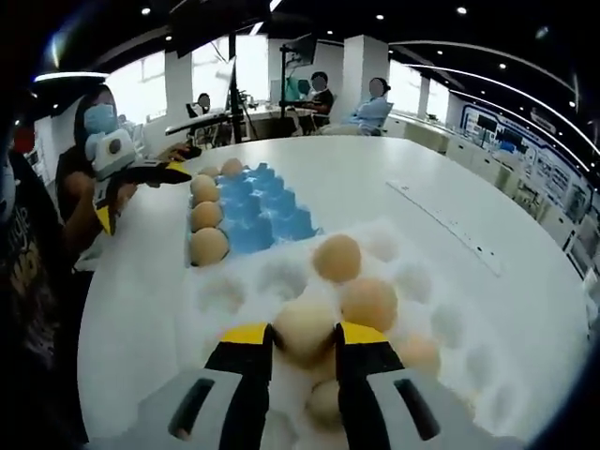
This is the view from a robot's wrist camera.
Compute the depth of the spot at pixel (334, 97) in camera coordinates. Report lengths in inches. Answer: Its depth is about 85.0 in.
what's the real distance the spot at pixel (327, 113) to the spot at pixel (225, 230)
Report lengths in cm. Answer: About 248.8 cm apart.
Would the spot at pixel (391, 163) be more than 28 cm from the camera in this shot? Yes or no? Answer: yes
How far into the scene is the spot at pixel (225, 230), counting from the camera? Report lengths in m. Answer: About 0.195 m from the camera.
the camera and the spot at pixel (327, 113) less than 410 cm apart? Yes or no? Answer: yes
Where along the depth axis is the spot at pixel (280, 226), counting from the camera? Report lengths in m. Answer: About 0.224 m from the camera.
